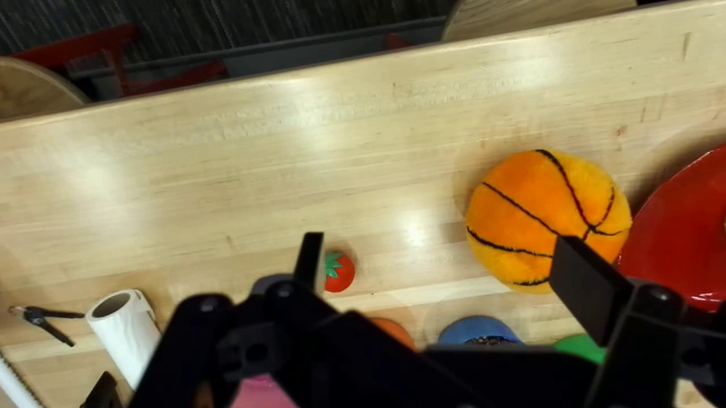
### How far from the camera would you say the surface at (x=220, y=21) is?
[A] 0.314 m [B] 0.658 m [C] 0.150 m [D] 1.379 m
D

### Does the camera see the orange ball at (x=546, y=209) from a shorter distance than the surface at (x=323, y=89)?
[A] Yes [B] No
A

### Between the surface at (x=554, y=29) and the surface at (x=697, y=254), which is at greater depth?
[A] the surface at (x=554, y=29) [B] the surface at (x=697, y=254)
B

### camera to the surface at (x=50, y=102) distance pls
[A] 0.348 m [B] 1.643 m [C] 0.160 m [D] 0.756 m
D

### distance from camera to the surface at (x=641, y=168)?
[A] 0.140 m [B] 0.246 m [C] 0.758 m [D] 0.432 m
D

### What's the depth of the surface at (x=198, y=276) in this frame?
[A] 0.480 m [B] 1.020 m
A

